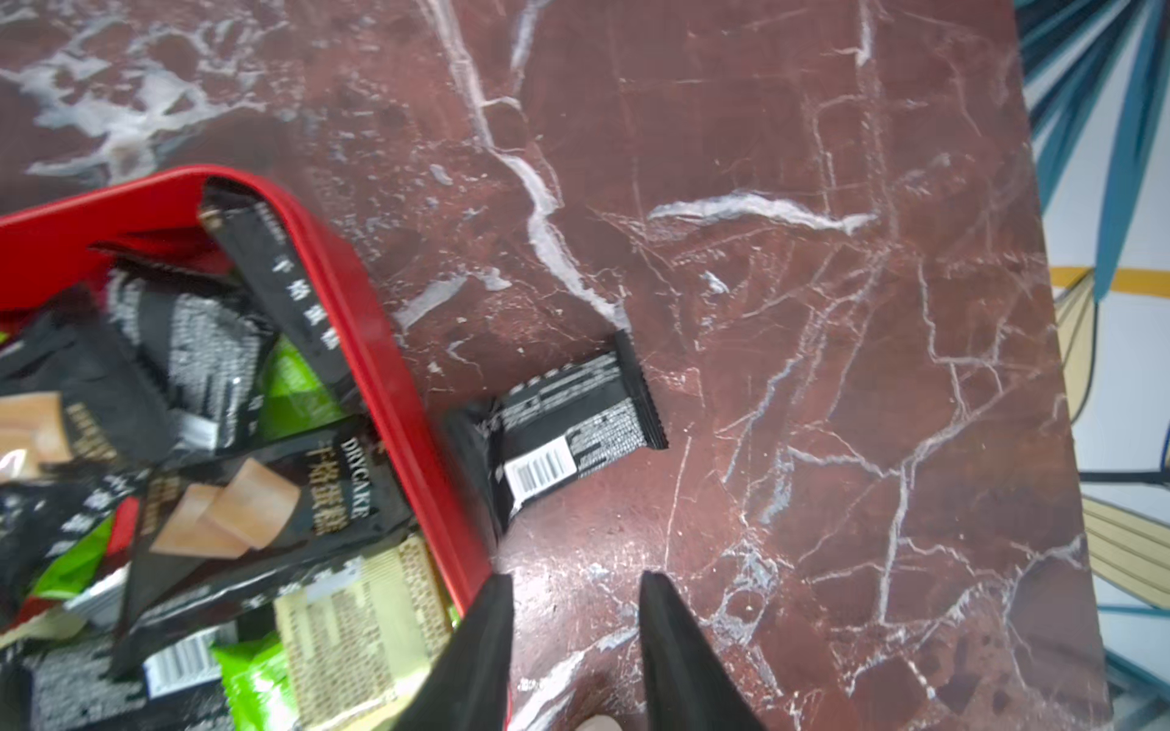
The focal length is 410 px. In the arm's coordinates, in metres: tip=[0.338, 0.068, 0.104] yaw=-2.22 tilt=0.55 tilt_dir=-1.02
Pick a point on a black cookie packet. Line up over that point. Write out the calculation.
Black cookie packet: at (192, 326)
Spot straight below the gripper: (536, 500)
Gap right in the image ≈ -0.106 m
Gap up in the image ≈ 0.060 m
Image right, in the arm's axes = (cos(yaw), sin(yaw)) = (cos(-2.22), sin(-2.22)) = (-0.605, -0.797)
Image up, in the arm's axes = (-sin(yaw), cos(yaw)) = (0.797, -0.605)
Move = gap right * image right + gap up * image up = -0.106 * (-0.605, -0.797) + 0.060 * (0.797, -0.605) = (0.112, 0.048) m
Goal = tip + move = (0.338, 0.068) + (0.112, 0.048) = (0.450, 0.116) m
Distance to move = sqrt(0.112^2 + 0.048^2) = 0.122 m
Lined up to begin with (within 0.02 m)? 0.122 >= 0.02, so no
